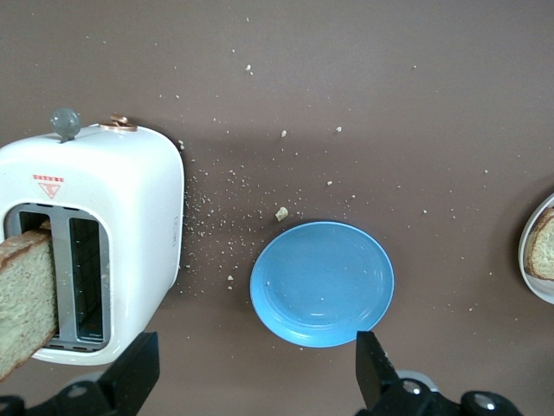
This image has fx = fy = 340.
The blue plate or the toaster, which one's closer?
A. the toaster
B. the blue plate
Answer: A. the toaster
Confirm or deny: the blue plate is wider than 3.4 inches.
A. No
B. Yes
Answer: B. Yes
